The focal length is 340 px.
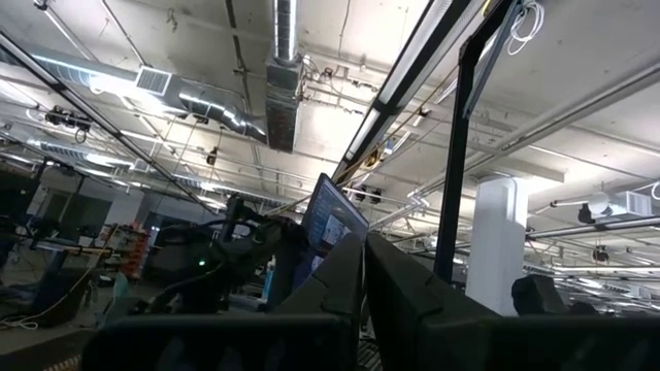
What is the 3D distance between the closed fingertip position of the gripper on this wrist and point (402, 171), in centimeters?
429.4

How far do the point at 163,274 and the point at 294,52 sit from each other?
7.812 feet

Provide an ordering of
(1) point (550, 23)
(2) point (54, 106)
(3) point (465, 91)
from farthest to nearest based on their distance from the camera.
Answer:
(2) point (54, 106), (1) point (550, 23), (3) point (465, 91)

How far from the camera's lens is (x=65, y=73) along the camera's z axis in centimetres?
325.8

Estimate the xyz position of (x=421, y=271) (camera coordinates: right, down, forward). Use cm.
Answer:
(2.0, 1.9, 7.7)

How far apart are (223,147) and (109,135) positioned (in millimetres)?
1597

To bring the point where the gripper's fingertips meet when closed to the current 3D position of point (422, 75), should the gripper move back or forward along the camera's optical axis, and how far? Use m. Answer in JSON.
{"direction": "forward", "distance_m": 1.810}

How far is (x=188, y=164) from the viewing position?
5.336 m

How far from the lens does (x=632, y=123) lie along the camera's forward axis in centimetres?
270.5

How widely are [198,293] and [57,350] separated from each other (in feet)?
11.411

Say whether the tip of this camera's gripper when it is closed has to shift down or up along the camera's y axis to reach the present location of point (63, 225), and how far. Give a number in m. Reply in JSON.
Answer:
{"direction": "down", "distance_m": 0.470}

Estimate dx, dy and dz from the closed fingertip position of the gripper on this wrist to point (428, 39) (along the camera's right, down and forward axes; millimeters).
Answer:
(463, -759, 1535)

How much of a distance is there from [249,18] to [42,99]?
377.6cm

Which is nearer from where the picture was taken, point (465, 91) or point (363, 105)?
point (465, 91)

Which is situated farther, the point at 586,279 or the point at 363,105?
the point at 586,279

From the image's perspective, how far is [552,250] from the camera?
517.1cm

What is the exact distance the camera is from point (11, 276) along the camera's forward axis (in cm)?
369.9

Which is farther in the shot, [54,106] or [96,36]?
[54,106]

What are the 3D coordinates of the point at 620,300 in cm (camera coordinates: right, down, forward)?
(431.0, 167.1, 495.2)

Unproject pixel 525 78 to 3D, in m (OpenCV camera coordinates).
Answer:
(1.452, -0.832, 2.497)

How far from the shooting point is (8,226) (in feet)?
11.722

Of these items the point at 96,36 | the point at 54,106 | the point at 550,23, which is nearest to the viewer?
the point at 550,23

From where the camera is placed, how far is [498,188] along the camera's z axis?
3719 millimetres

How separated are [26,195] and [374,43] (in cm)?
416.3

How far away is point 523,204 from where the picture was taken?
3.724 m

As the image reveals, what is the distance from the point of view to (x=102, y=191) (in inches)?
190.58

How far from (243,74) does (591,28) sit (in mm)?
2694
